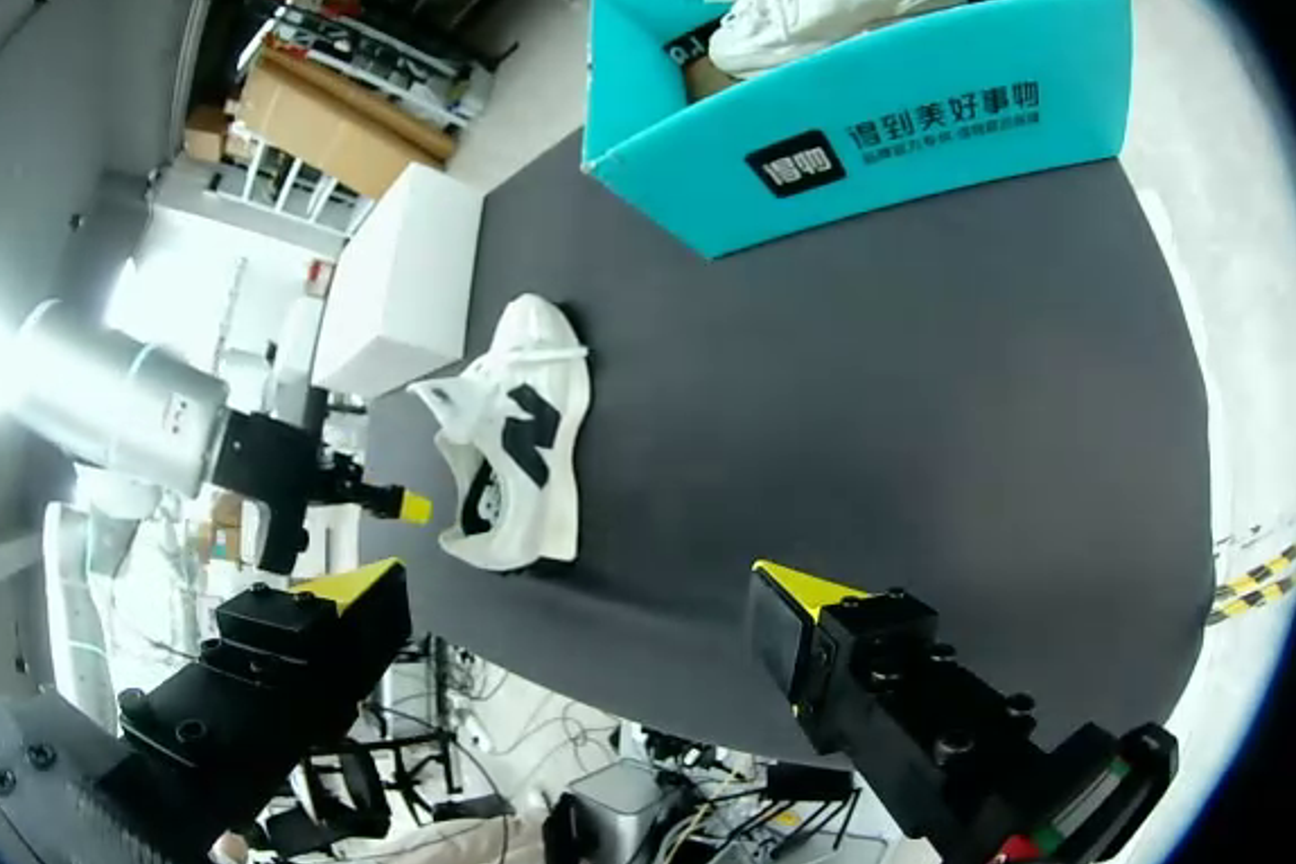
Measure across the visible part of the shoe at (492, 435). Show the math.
Physical size ≈ 14.4 cm
Edge pixels: (436, 444), (581, 422)
Size in the image = √((581 - 436)² + (444 - 422)²) = 147 px
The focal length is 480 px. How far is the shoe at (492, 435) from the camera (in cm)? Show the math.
Distance from the camera = focal length · physical size / size in the image = 480 · 14.4 / 147 = 47.0 cm
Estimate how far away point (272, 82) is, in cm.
218.8
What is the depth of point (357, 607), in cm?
8.2
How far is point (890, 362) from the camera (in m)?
0.275
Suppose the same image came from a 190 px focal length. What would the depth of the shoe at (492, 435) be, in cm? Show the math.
Distance from the camera = focal length · physical size / size in the image = 190 · 14.4 / 147 = 18.6 cm
